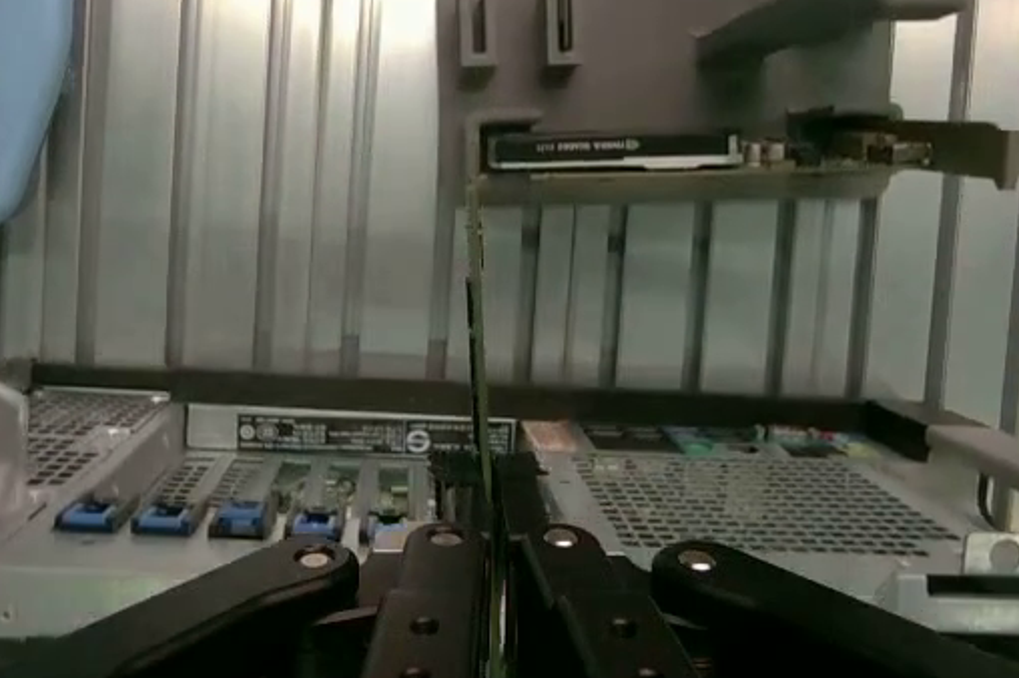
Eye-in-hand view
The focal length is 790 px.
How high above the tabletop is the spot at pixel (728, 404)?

18 millimetres.

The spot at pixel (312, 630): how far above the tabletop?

266 millimetres.

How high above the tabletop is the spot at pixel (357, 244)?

0 millimetres.

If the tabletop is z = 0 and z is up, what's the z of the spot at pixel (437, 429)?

18 millimetres.

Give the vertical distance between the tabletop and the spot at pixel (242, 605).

273 millimetres.

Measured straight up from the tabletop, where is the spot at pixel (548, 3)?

25 millimetres.

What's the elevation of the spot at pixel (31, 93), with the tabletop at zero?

43 millimetres.

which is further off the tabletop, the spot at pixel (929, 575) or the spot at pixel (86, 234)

The spot at pixel (929, 575).

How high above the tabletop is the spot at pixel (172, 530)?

147 millimetres.

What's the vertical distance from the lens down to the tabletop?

361 millimetres.

